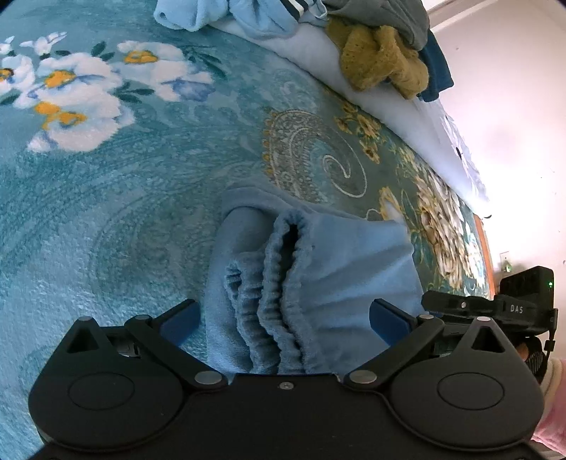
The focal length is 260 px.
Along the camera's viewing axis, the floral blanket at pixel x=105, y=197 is 12cm out.
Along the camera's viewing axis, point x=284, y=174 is 22cm out.
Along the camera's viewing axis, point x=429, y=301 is 19cm out.
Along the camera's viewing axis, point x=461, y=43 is 166cm out.
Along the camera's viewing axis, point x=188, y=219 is 15cm out.
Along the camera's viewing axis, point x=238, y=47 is 23cm out.
